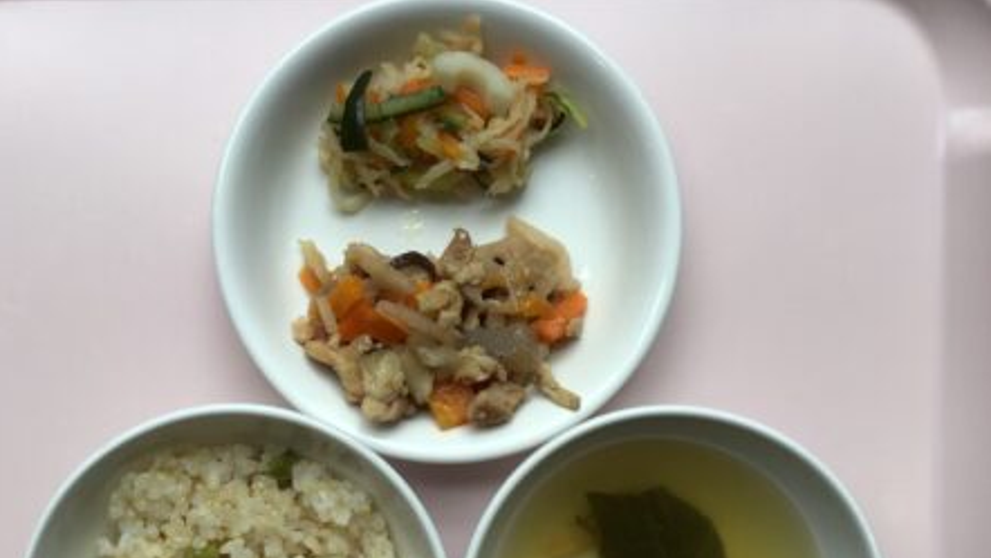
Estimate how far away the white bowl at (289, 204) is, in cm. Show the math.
Edges: (446, 0), (446, 464)
Physical size ≈ 14.4 cm
Apparent size = 464 - 0 = 464 px
Focal length ≈ 1000 px
Depth = focal length × physical size / apparent size = 1000 × 14.4 / 464 = 31.0 cm
